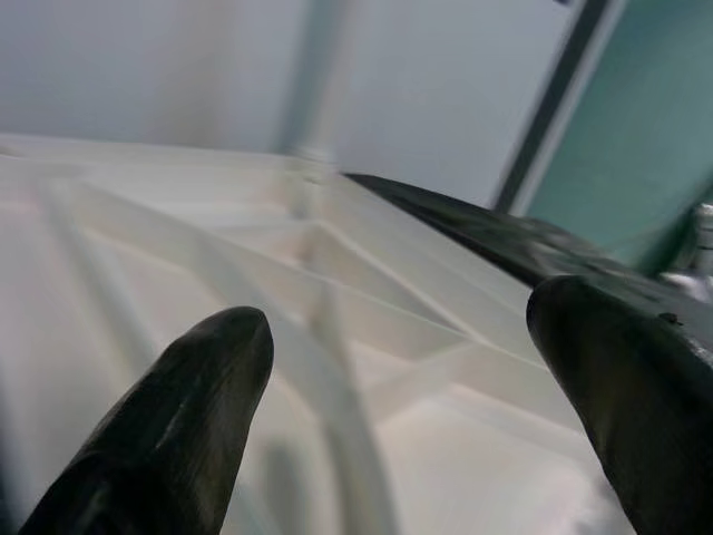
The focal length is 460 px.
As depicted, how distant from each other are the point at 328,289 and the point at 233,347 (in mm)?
213

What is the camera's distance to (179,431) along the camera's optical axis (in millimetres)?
60

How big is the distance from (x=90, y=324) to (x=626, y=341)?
206mm

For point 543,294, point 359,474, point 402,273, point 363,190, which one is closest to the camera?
point 543,294

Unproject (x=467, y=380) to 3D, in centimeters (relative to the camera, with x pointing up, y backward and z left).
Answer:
(-6.1, -25.2, -6.1)

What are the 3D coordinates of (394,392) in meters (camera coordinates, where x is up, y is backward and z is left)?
(-0.061, -0.226, -0.019)

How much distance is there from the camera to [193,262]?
0.280 meters

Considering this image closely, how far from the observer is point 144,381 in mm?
67

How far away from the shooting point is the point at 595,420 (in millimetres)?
80

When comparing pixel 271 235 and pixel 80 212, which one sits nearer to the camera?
pixel 80 212

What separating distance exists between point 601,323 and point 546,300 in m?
0.017

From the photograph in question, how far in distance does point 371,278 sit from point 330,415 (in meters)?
0.132

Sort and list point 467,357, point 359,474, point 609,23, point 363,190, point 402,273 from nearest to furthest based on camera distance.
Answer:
point 359,474 < point 467,357 < point 402,273 < point 363,190 < point 609,23

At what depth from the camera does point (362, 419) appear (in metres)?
0.200

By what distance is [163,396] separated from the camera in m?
0.063

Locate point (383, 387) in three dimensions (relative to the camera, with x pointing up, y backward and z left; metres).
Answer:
(-0.058, -0.226, -0.013)

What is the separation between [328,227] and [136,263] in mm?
149

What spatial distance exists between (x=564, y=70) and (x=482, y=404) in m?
0.761

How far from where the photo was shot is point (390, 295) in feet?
0.982

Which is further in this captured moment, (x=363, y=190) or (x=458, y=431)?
(x=363, y=190)

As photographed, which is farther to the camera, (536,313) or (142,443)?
(536,313)

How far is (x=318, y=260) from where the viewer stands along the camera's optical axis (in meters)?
0.323

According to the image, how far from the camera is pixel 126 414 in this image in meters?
0.060
